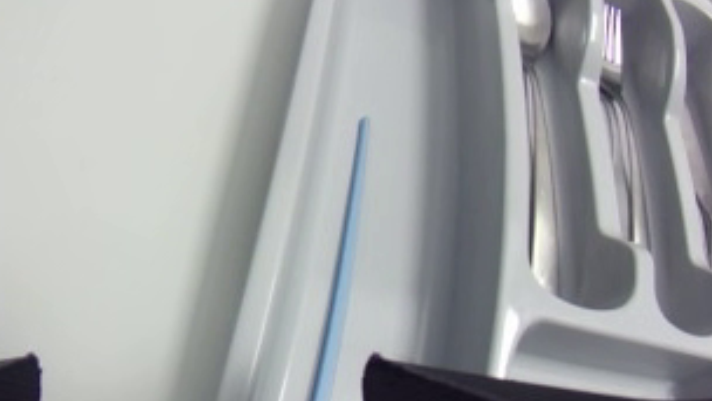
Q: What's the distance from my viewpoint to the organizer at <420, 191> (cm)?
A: That's 24.0 cm.
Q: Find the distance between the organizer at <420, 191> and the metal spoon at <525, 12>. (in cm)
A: Close to 13.8 cm.
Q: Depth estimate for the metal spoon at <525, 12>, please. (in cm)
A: The depth is 29.1 cm.
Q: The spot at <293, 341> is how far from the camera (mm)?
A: The depth is 195 mm.
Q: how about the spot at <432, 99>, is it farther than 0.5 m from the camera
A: No.
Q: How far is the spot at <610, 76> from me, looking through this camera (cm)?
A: Estimated at 30.3 cm.
